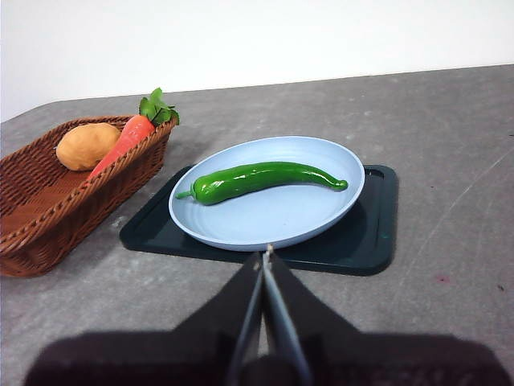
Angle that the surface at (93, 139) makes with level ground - 48°
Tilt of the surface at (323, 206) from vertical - 84°
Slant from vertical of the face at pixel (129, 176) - 24°
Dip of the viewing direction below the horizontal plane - 32°
